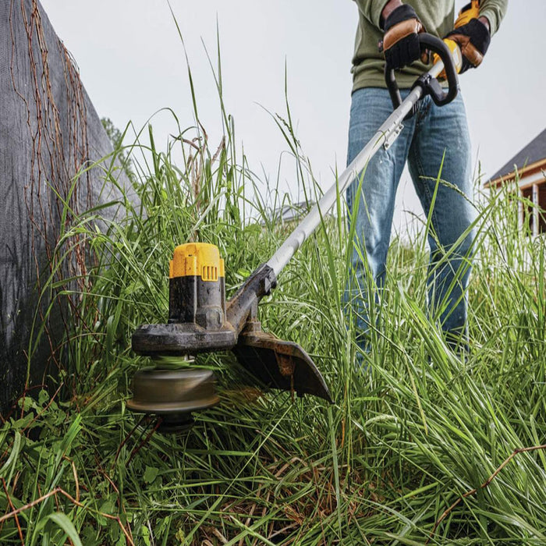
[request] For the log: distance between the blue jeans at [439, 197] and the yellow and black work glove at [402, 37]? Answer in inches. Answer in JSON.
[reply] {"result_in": 19.9}
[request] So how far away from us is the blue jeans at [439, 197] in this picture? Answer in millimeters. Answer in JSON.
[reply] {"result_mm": 2092}
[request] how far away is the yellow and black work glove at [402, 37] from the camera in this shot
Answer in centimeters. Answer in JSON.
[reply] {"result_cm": 177.9}
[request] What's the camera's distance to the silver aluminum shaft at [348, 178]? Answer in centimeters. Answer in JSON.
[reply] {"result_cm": 151.6}
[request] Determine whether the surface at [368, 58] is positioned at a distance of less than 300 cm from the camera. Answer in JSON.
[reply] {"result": true}
